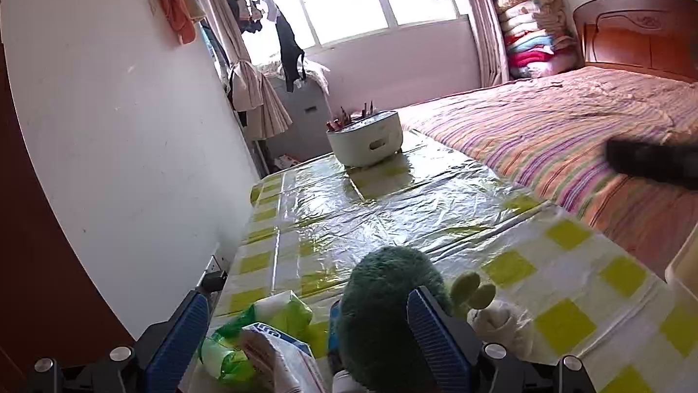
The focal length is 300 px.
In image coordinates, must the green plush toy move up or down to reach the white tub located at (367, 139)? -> up
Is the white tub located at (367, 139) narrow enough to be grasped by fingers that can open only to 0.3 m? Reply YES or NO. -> YES
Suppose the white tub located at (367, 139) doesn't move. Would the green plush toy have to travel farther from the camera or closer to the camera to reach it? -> farther
